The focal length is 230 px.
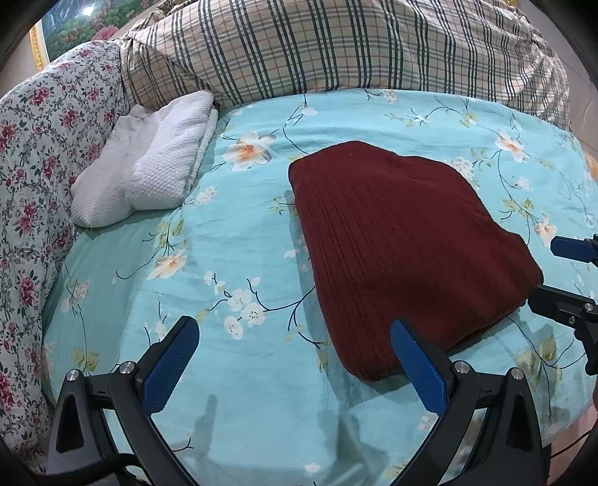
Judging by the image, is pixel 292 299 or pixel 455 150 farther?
pixel 455 150

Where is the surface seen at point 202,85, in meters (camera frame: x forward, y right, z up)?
(0.420, -0.223, 0.401)

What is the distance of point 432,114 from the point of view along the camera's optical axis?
1.226 feet

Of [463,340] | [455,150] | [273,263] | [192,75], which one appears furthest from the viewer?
[192,75]

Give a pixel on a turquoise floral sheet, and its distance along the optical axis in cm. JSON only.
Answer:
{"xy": [243, 243], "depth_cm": 27.7}

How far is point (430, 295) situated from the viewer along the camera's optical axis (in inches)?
5.81

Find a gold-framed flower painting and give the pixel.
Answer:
[82,26]

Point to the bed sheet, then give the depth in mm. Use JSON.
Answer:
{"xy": [232, 392], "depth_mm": 175}

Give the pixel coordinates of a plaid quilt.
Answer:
[336,49]

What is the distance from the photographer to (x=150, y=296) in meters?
0.250

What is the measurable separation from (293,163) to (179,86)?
44.2 centimetres

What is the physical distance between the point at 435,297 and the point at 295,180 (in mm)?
196

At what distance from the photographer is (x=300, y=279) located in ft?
0.784

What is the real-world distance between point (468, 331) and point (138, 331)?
1.128 ft

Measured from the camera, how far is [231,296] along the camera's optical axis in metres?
0.236

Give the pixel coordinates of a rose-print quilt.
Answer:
(40, 157)

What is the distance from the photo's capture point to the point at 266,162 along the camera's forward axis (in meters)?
0.374

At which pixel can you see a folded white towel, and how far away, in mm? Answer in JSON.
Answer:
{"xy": [149, 160], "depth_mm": 321}

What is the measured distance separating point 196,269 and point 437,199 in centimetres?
28.2

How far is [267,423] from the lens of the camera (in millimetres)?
155

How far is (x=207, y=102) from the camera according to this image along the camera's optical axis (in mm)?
419

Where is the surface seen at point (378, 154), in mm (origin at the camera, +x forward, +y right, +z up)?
(273, 111, 129)

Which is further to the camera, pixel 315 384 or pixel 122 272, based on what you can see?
pixel 122 272
